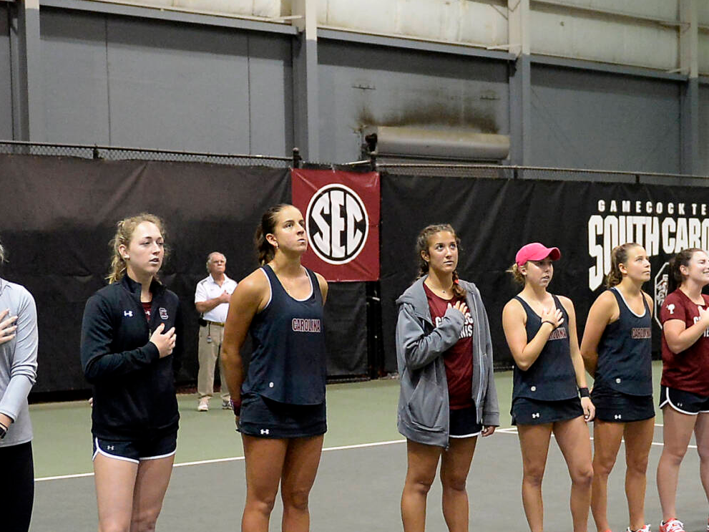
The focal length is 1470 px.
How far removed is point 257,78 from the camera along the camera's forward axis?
968 inches

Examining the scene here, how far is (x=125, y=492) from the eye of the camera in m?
5.82

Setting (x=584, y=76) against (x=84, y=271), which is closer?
(x=84, y=271)

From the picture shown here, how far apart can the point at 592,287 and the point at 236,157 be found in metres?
5.79

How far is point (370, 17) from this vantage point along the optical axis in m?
25.9

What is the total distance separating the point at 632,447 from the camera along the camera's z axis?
8.08 m

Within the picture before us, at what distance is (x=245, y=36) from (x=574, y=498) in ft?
58.0

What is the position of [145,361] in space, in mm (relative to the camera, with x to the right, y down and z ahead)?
(-816, 376, 5736)

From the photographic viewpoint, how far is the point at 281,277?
6.39 m

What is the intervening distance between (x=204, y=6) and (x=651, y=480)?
15018 mm

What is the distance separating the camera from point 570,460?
7536 millimetres

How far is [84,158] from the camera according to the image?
17.8 m

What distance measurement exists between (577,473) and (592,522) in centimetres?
139

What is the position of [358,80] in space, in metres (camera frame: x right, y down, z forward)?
(0.07, -3.22, 25.78)

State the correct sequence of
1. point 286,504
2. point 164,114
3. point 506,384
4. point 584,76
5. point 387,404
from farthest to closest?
point 584,76 > point 164,114 > point 506,384 > point 387,404 > point 286,504

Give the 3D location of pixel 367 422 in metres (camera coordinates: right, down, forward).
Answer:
(0.13, 1.56, 14.63)

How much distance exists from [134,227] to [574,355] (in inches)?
107

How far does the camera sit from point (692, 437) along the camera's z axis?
1398 centimetres

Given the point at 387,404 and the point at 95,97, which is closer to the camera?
the point at 387,404

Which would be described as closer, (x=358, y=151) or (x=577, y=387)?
(x=577, y=387)

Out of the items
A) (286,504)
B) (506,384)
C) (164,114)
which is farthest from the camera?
(164,114)

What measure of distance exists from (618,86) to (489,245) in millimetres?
10982

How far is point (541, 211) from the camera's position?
2119 centimetres
